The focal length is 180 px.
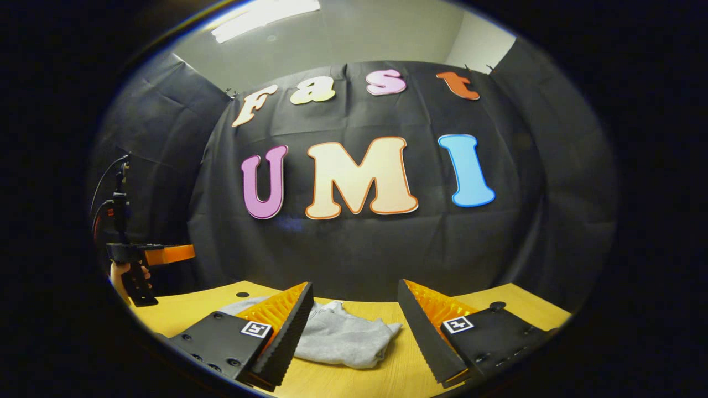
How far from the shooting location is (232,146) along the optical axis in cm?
75.1

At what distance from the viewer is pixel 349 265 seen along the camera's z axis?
0.557 metres

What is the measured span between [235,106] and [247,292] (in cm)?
127.4

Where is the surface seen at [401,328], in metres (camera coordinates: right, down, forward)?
(0.124, 0.369, 0.340)

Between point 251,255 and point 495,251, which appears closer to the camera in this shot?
point 495,251

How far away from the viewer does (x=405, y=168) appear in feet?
1.858

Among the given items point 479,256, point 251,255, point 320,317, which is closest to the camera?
point 320,317

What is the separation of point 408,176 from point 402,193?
2.74 inches

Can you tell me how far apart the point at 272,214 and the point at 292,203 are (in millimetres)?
96

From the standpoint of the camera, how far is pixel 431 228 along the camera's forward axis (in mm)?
515

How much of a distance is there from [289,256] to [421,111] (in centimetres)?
82.7

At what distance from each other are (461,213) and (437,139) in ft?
1.025

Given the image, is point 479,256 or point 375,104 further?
point 375,104

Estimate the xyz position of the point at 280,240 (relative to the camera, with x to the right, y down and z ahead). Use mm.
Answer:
(-278, 155, 615)

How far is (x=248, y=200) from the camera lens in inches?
26.02

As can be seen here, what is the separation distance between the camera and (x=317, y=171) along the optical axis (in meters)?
0.617

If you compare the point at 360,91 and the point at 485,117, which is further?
the point at 360,91

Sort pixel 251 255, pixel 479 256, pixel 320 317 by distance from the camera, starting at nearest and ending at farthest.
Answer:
pixel 320 317 → pixel 479 256 → pixel 251 255

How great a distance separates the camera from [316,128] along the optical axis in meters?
0.650

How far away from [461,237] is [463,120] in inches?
20.75

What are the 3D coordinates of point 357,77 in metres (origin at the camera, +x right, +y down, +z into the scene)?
(0.017, -0.756, 0.708)

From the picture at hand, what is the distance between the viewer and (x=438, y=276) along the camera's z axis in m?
0.487

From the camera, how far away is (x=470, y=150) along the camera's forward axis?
0.523 meters
